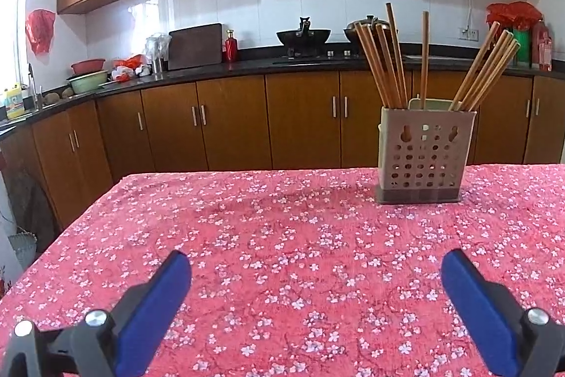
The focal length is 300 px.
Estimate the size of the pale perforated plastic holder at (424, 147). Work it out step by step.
Actual size ≈ 15.5 cm
Edges: (422, 203), (428, 99)
Apparent size = √((428 − 422)² + (203 − 99)²) = 104 px
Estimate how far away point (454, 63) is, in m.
1.514
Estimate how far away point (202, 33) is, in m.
1.863
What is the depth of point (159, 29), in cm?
190.2
